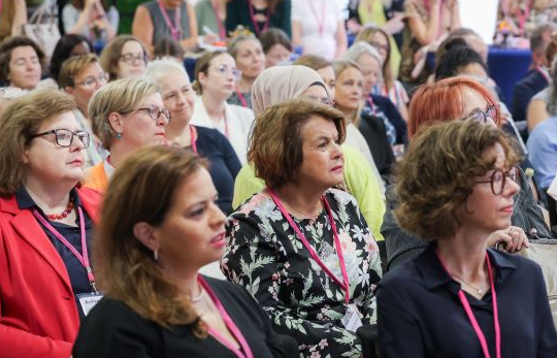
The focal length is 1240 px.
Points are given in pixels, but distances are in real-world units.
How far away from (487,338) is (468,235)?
0.24 meters

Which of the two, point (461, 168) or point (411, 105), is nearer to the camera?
point (461, 168)

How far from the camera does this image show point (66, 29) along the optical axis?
10199 mm

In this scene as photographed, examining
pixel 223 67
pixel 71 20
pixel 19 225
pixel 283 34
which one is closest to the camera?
pixel 19 225

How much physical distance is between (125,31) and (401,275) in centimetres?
906

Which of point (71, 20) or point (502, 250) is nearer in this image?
point (502, 250)

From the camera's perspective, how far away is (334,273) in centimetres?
341

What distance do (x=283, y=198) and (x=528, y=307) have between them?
0.94m

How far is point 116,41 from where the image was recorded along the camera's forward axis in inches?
259

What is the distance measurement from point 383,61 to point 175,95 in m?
3.03

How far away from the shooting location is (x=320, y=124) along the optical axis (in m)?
3.50

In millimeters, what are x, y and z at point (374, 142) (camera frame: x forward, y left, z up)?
(6371, -494, 185)

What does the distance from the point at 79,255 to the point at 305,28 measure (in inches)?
246

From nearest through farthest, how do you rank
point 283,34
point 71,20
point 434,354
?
point 434,354 → point 283,34 → point 71,20

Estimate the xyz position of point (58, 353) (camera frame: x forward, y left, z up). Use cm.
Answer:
(312, 55, -44)

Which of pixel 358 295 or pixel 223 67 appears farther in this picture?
pixel 223 67

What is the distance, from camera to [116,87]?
4361mm

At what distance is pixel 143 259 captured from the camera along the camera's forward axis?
2.45 m

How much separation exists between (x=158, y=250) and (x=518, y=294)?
0.84m

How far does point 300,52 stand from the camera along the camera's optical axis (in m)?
9.28

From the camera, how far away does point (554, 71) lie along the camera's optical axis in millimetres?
6220

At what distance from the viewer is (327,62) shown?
5908mm

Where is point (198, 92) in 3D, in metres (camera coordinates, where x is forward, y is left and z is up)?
(6.56, 0.42, 0.45)
